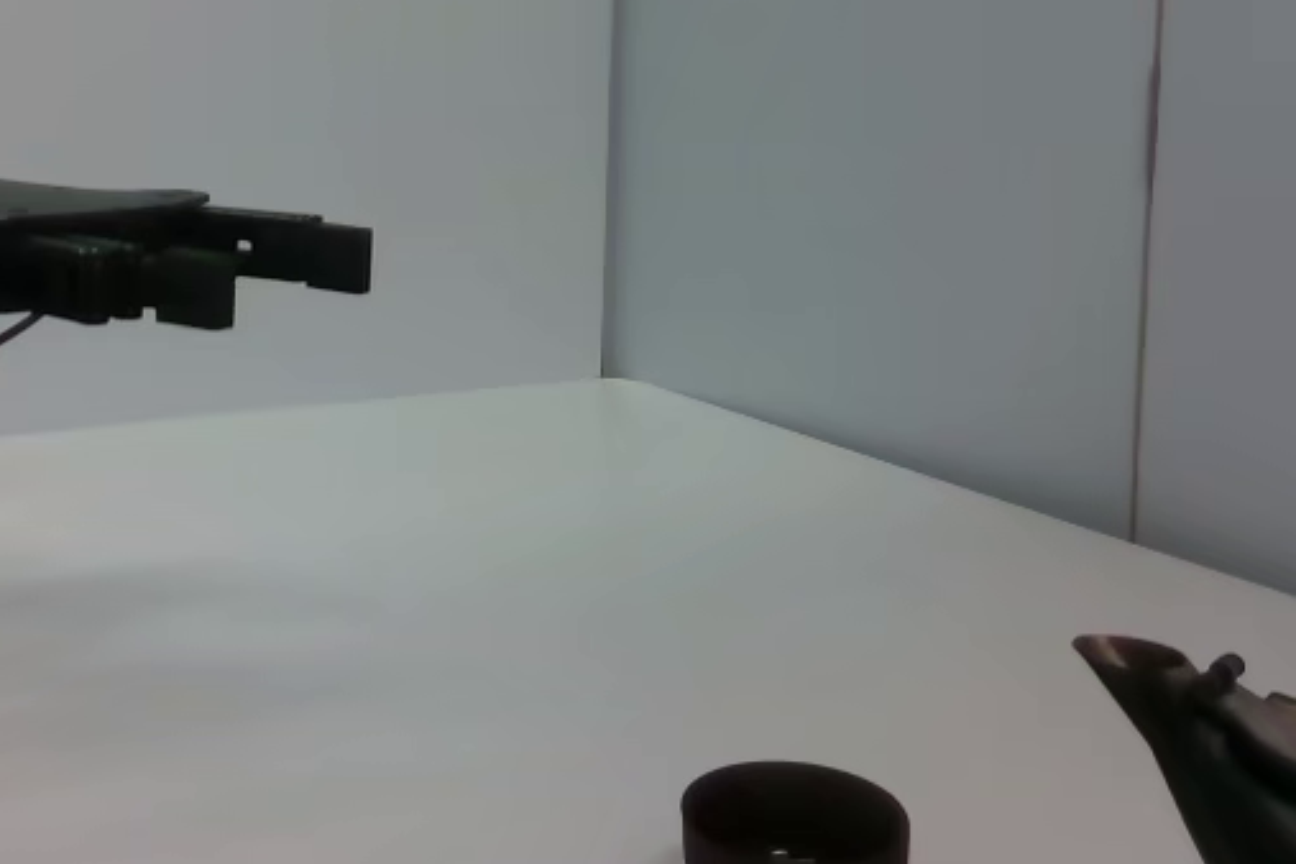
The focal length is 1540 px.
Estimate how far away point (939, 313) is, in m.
0.757
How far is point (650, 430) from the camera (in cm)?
85.0
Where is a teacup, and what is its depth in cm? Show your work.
Location: (793, 824)
Edges: (683, 820), (908, 820)
Size in pixels = 908 − 683 = 225 px
Physical size ≈ 5.0 cm
Depth = focal length × physical size ÷ size in pixels = 1540 × 5.0 ÷ 225 = 34.2 cm
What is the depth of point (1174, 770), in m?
0.247
